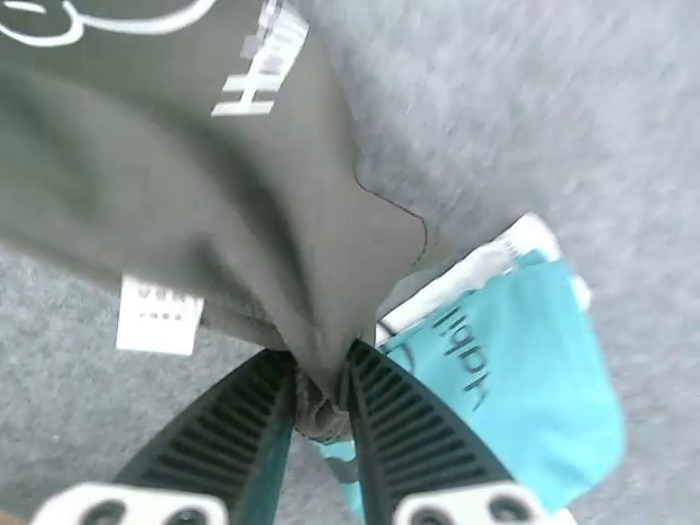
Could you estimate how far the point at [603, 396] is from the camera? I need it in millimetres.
274 mm, roughly.
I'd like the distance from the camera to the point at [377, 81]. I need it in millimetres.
Roughly 264 mm.
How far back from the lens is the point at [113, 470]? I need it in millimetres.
I'd say 254 mm.
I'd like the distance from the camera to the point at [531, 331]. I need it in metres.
0.268 m.
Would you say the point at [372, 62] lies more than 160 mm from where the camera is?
Yes
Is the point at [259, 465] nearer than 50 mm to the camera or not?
No
